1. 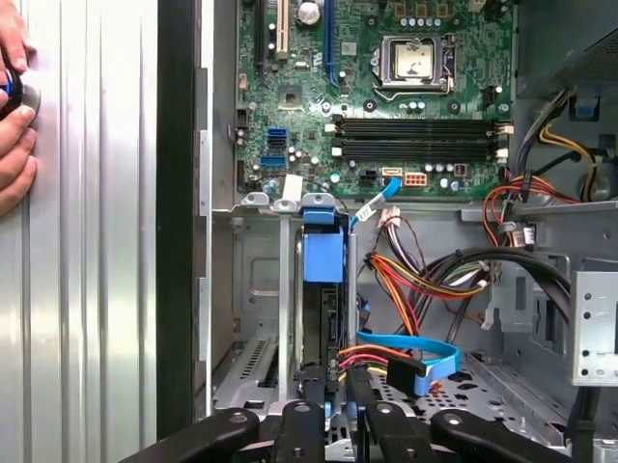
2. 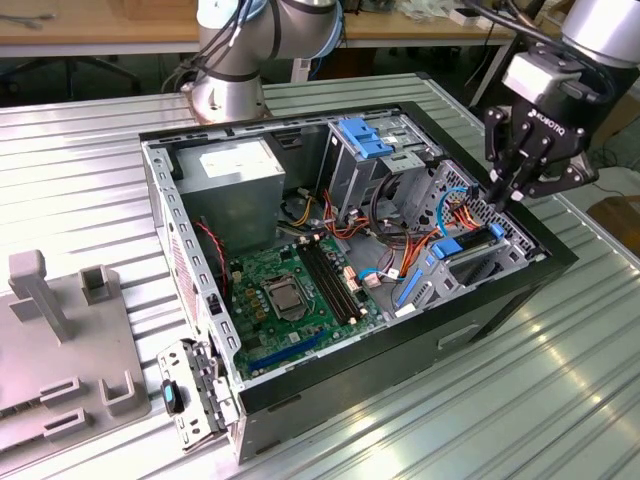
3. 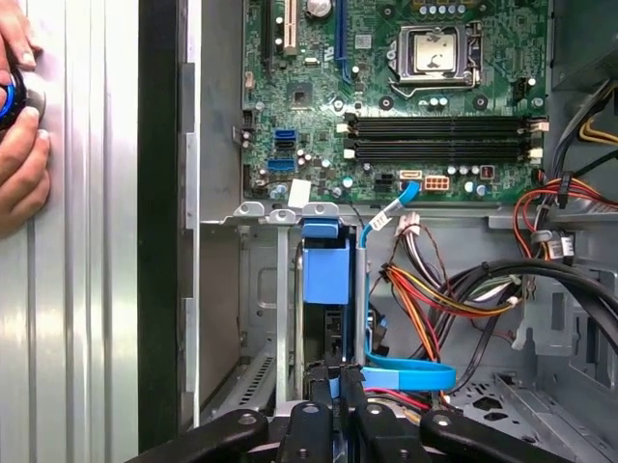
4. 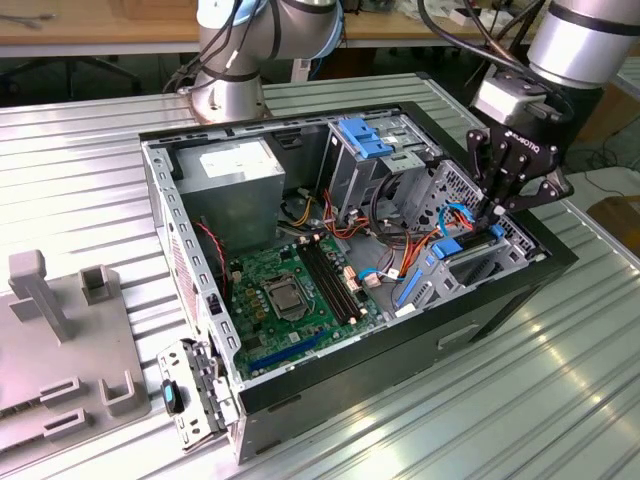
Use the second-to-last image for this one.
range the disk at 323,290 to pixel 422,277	0.166 m
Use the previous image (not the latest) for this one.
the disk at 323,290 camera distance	0.181 m
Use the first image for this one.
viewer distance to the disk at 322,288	0.212 m
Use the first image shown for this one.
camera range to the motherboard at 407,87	0.338 m
